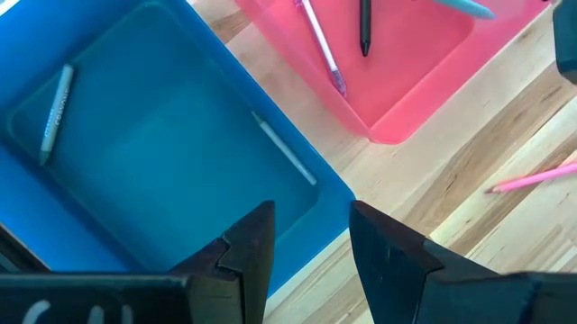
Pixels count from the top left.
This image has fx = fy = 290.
**Question:** how do i move the hand so it points straight at the black pen near (x=363, y=36), left/right and up/down
Answer in centimeters. Tell me briefly.
**Answer:** Approximately 5.6 centimetres to the right and 7.5 centimetres up.

**Question:** fingertips to the grey crayon near (x=63, y=90), forward component along the tool axis only (centimeters)? Tell me briefly.
**Answer:** Around 15.3 centimetres forward.

**Question:** How far ahead of the fingertips, in the direction they point, is the black pen near (x=363, y=36) (centimeters)? Tell me briefly.
**Answer:** The black pen near (x=363, y=36): 19.4 centimetres.

**Question:** quick one: wrist camera frame, up or down for the fingers to point at the grey crayon near (x=63, y=90)
Tell me briefly.
**Answer:** Move the hand up.

**Question:** Where's the grey crayon near (x=63, y=90) relative to the claw, left or right? Tell me briefly.
**Answer:** Left, I think.

